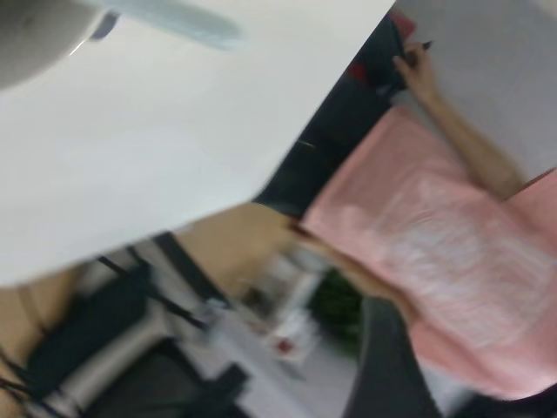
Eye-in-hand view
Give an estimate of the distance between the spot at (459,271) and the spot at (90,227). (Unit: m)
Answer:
0.769
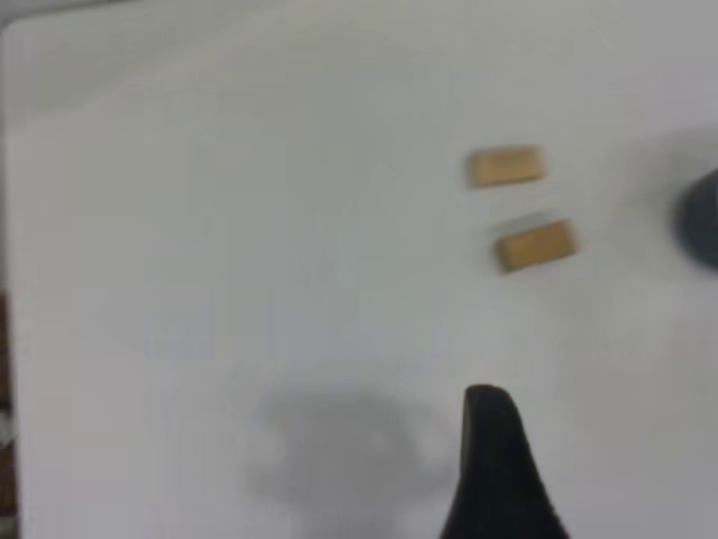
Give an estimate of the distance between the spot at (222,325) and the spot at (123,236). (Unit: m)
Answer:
0.127
